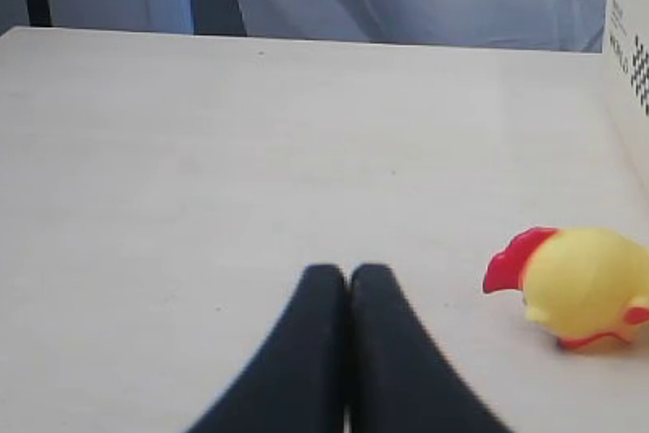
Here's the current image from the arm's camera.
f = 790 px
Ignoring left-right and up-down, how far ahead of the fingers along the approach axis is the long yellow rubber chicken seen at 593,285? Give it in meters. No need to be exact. Something like 0.20 m.
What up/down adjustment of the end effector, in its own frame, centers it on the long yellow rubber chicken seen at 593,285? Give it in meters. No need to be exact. Go 0.12 m down.
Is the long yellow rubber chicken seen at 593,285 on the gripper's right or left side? Right, I think.
